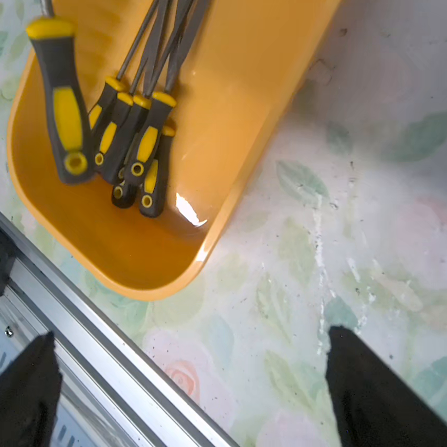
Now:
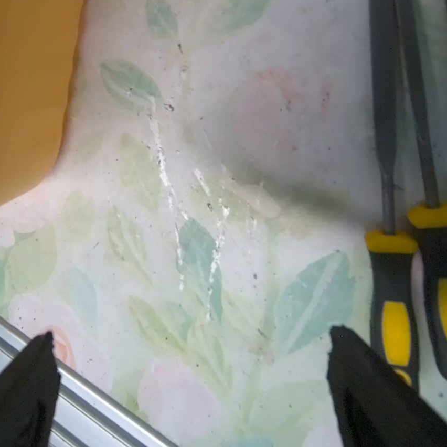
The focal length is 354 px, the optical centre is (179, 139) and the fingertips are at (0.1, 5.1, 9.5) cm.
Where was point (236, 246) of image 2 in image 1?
[377, 328]
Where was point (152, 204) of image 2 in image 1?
[303, 278]
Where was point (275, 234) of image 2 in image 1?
[415, 325]
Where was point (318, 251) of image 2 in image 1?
out of view
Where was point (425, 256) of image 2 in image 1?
out of view
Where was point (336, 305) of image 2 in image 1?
out of view
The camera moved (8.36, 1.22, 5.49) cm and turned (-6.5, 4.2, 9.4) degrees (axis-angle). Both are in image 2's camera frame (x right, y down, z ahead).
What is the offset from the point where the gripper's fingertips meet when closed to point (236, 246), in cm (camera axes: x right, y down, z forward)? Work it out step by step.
In image 1: (377, 328)
Lens distortion: small
Corrected for the turn = (377, 328) rotated by (6.5, -4.2, -9.4) degrees = (359, 244)
Disparity in x = 359 - 236 = 123 px
Pixels from centre = 359 - 179 = 180 px
Depth = (focal length * move right - pixels from centre * move ahead) / disparity = (354 * 8.36 - 180 * 5.49) / 123 = (2959.44 - 988.2) / 123 = 1971.24 / 123 = 16.0 cm
Right of the camera: about 2.6 cm
Down from the camera: about 4.5 cm
From the fingertips = (right, down, depth) - fingertips = (2.6, 4.5, 16.0) - (0.1, 5.1, 9.5) = (2.5, -0.6, 6.5) cm
Between the fingers? no
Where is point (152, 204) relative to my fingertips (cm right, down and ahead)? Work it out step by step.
In image 1: (303, 278)
Lens distortion: small
Corrected for the turn = (303, 278) rotated by (6.5, -4.2, -9.4) degrees = (288, 212)
Disparity in x = 288 - 152 = 136 px
Pixels from centre = 288 - 179 = 109 px
Depth = (focal length * move right - pixels from centre * move ahead) / disparity = (354 * 8.36 - 109 * 5.49) / 136 = (2959.44 - 598.41) / 136 = 2361.03 / 136 = 17.4 cm
Right of the camera: about -1.3 cm
Down from the camera: about 3.0 cm
From the fingertips = (right, down, depth) - fingertips = (-1.3, 3.0, 17.4) - (0.1, 5.1, 9.5) = (-1.4, -2.1, 7.9) cm
Between the fingers? no
